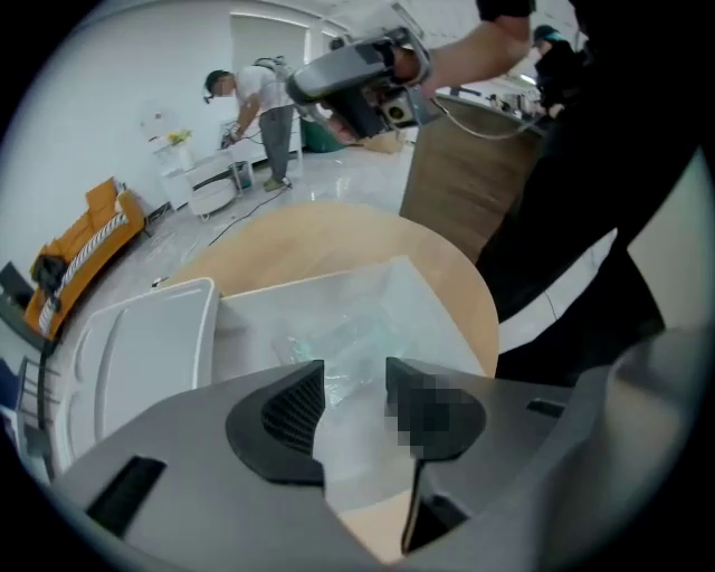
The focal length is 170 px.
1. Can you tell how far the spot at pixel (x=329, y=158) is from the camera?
238.1 centimetres
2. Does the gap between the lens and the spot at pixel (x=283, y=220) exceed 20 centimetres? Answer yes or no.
Yes
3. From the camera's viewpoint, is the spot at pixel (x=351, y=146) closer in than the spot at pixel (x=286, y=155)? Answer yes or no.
No
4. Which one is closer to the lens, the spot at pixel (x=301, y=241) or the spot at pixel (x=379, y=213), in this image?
The spot at pixel (x=301, y=241)
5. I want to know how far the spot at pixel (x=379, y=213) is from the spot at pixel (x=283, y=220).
22.0 centimetres
